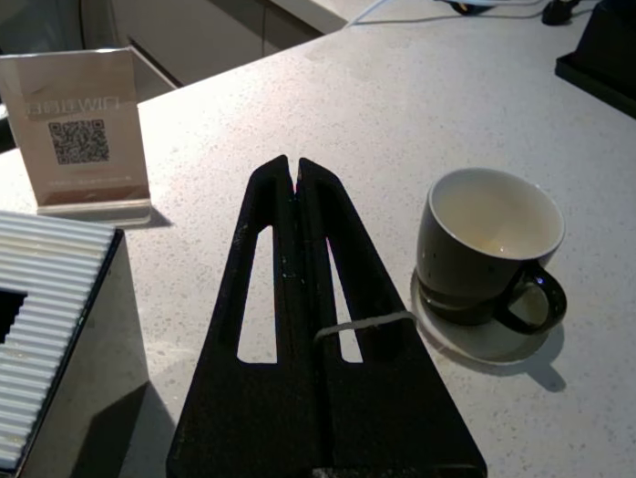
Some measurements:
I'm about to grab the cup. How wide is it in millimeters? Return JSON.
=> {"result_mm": 85}
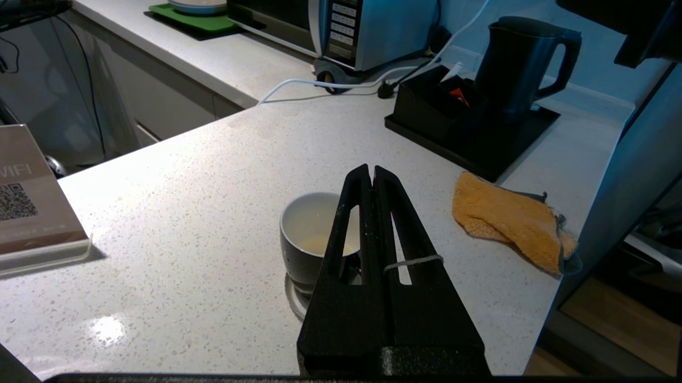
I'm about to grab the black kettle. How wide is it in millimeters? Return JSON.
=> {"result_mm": 191}
